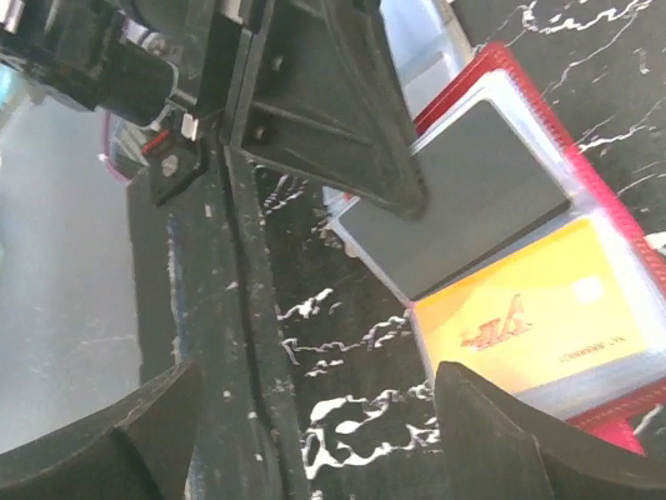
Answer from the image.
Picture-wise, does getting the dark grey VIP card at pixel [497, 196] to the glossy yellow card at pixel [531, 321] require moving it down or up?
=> down
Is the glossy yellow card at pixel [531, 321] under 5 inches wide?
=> yes
